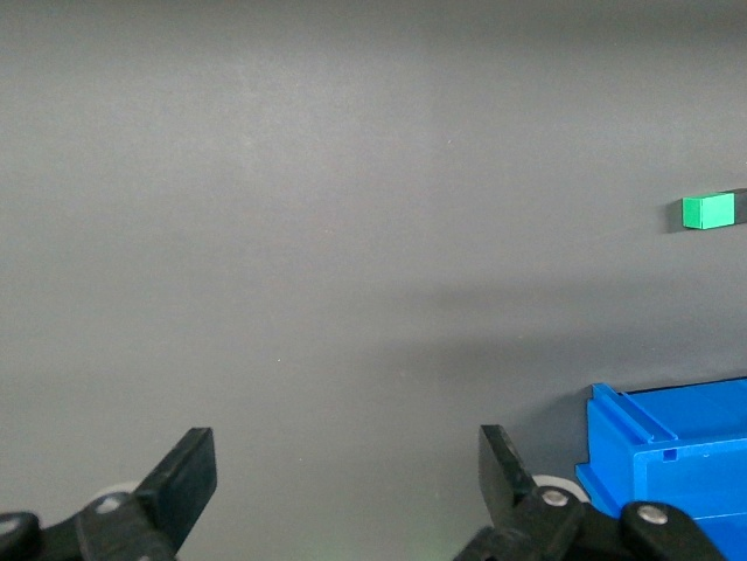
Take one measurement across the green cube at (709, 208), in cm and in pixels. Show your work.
Physical span ≈ 3.8 cm
Edges: (709, 194), (709, 228)
Span in pixels = 228 − 194 = 34 px
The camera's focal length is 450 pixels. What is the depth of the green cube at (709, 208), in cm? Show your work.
Distance = focal length × physical span / span in pixels = 450 × 3.8 / 34 = 50.3 cm
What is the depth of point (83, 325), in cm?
57.2
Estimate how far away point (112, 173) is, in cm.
53.0
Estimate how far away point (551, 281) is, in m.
0.556
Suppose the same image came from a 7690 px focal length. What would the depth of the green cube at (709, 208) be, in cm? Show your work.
Distance = focal length × physical span / span in pixels = 7690 × 3.8 / 34 = 859.5 cm
